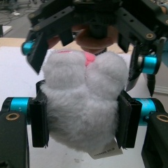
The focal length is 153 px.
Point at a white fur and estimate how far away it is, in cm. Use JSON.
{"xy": [80, 105], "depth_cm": 8.2}
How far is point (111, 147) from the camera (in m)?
0.096
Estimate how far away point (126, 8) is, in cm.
15.8
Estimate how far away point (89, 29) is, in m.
0.200
